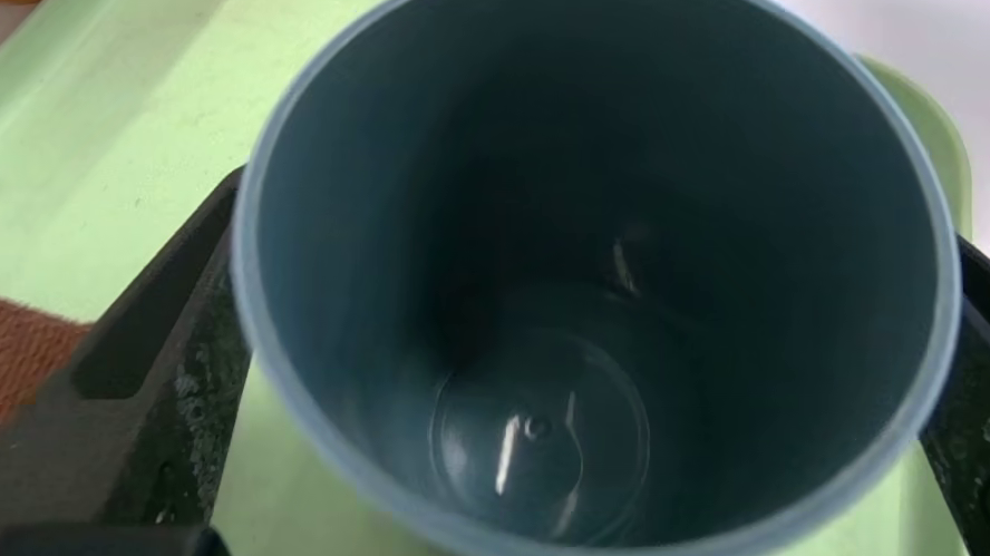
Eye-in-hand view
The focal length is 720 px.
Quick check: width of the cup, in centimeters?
7
